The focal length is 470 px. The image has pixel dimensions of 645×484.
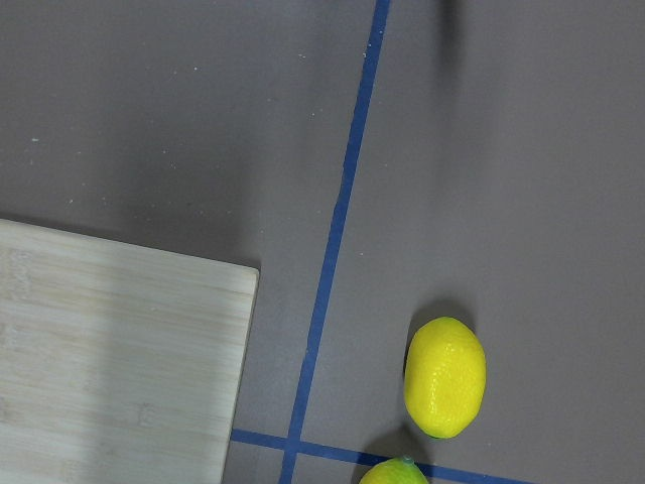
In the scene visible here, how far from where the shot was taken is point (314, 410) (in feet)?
1.20

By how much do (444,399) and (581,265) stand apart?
14.8cm

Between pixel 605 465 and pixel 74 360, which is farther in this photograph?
pixel 605 465

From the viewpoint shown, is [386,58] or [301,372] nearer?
[386,58]

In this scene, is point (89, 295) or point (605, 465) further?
point (605, 465)

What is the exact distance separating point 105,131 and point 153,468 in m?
0.26

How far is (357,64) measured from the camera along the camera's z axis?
33.9 cm

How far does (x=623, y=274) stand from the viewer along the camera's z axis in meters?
0.35

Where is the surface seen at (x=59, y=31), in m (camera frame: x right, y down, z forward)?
(-0.191, -0.151, 0.336)

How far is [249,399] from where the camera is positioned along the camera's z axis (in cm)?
36.5

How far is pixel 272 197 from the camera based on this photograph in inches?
13.73

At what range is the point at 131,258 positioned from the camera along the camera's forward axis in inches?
13.36

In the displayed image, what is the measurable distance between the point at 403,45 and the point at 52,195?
0.28 meters

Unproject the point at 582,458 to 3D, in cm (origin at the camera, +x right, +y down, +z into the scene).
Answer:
(20.6, 17.4, 37.1)

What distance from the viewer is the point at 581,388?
0.36m

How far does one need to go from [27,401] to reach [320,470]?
0.23 m

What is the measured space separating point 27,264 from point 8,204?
51mm

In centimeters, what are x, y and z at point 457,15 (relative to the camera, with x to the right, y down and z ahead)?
(9.6, -16.2, 33.5)

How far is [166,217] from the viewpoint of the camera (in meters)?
0.35

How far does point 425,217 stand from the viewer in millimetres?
350

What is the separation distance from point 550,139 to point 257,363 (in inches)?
10.95
